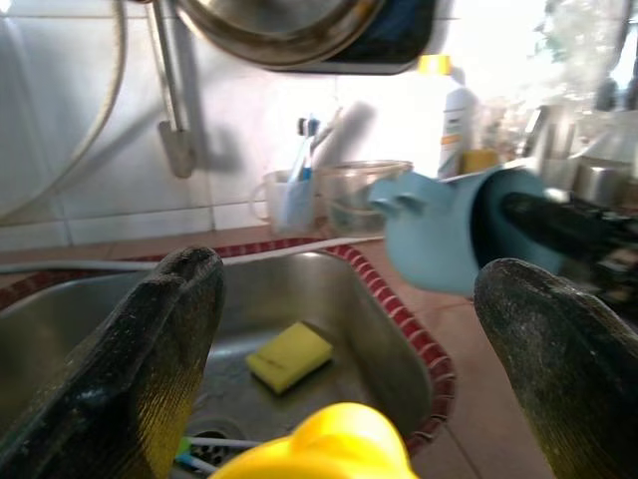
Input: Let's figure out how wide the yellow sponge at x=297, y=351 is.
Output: 96 mm
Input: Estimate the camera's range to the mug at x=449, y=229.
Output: 232 mm
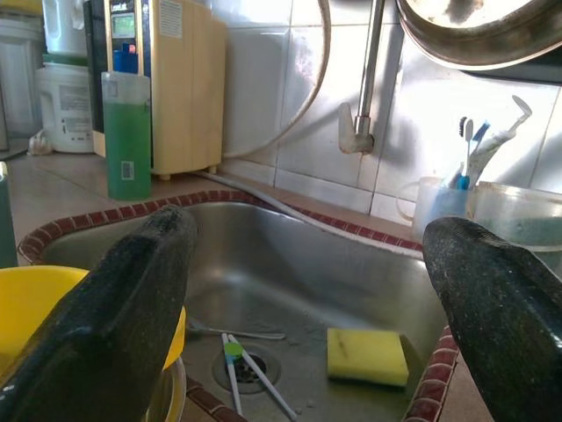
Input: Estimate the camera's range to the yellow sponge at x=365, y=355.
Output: 437 mm
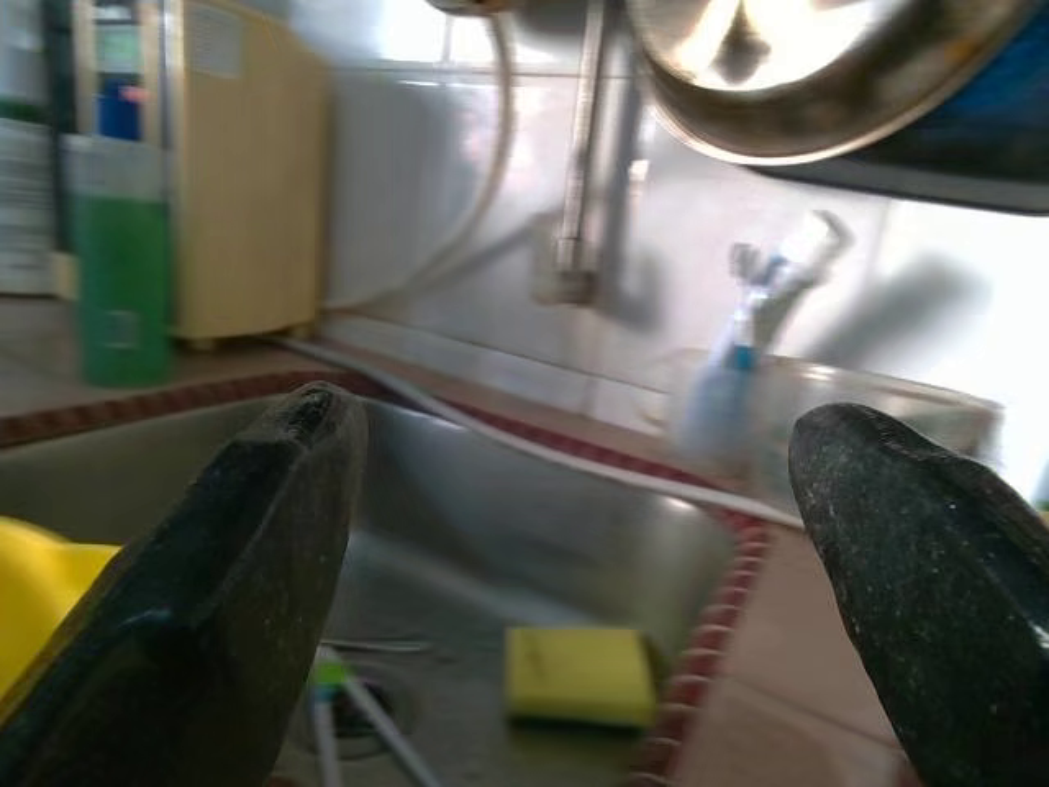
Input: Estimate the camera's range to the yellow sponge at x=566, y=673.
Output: 445 mm
